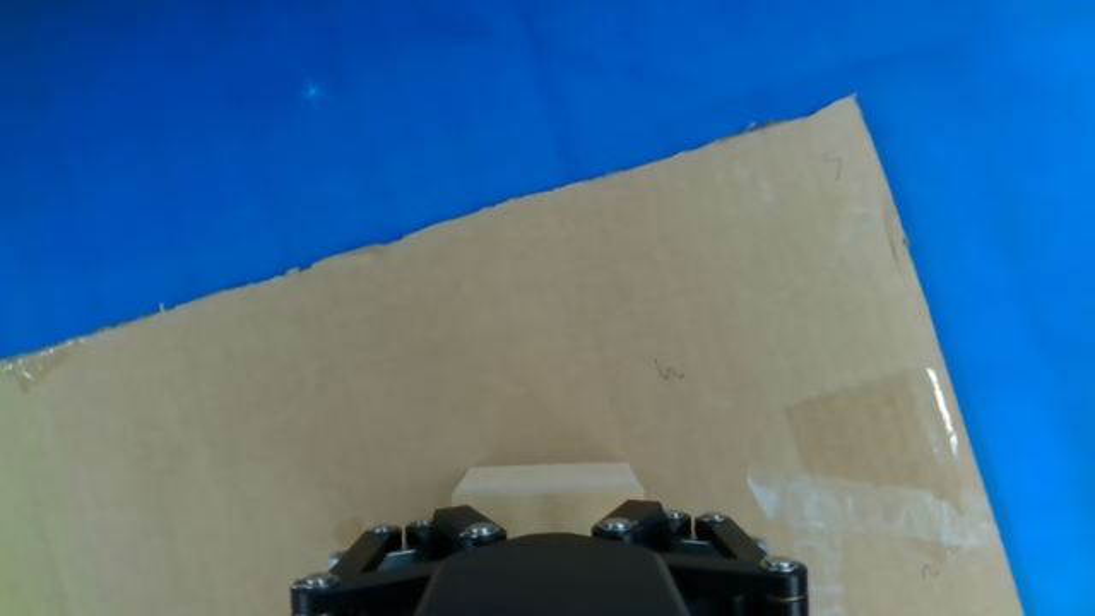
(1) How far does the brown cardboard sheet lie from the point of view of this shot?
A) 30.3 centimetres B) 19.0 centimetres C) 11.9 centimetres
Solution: A
